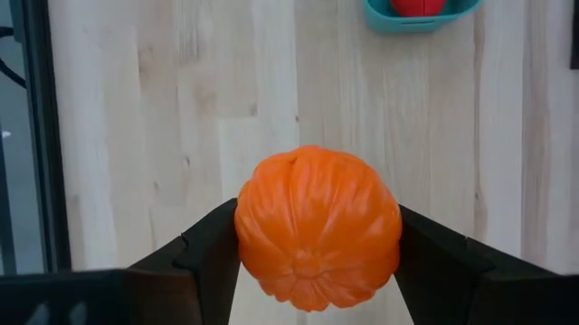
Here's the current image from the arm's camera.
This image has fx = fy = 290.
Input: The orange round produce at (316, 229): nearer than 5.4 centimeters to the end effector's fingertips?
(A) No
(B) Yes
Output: B
